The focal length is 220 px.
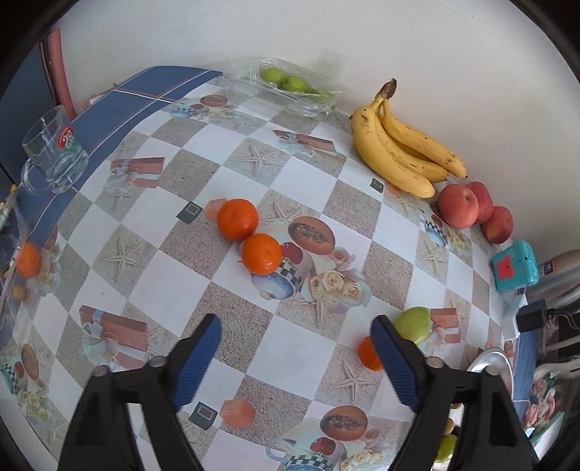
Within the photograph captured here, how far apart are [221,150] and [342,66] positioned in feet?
0.880

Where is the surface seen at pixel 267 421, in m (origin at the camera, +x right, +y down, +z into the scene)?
(-0.023, 0.146, 0.155)

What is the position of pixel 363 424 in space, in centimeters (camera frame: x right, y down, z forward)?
(6.9, 17.0, 16.8)

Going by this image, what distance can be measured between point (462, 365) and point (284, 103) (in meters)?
0.495

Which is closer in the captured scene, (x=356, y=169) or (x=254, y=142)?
(x=254, y=142)

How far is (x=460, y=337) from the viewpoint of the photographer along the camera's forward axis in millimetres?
226

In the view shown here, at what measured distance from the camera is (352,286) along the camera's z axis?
8.70 inches

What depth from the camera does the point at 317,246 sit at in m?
0.229

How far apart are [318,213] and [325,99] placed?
0.183m

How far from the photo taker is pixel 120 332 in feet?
0.501

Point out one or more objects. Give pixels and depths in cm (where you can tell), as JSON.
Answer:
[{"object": "clear plastic tray", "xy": [290, 87]}, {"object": "patterned tabletop", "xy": [297, 348], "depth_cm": 18.8}]

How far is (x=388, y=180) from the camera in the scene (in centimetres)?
28.4

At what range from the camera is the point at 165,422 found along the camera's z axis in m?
0.040

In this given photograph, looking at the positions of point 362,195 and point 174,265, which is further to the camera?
point 362,195

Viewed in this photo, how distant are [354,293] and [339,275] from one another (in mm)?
25

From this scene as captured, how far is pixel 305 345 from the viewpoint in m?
0.190

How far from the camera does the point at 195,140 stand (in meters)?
0.244

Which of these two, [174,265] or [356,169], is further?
[356,169]
